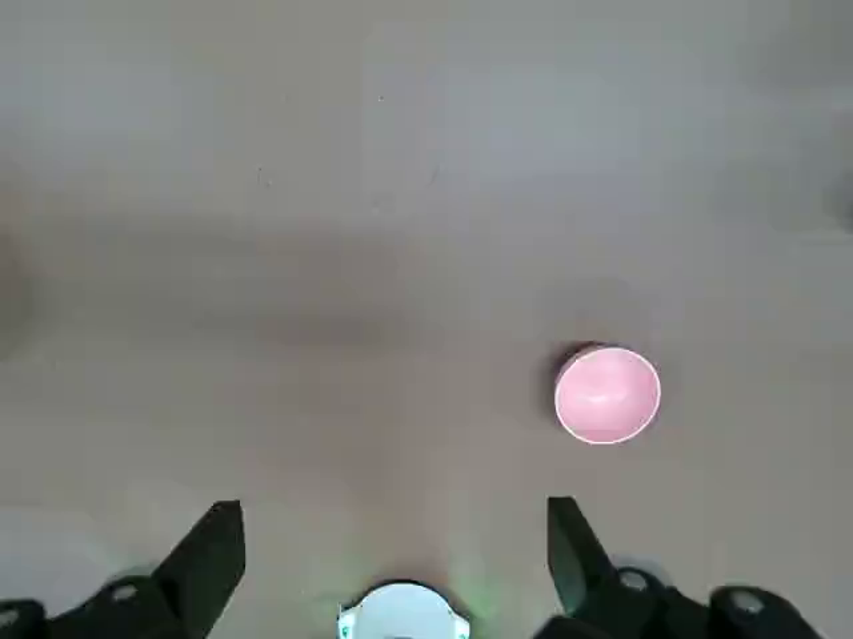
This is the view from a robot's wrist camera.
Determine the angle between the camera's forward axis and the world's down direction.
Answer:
approx. 16°
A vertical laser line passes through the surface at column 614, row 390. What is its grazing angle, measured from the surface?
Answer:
approx. 78°
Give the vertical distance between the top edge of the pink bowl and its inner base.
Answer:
approx. 0.03 m
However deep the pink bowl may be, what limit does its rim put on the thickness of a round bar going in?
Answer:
approx. 0.12 m
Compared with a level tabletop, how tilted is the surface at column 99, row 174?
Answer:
approx. 0°
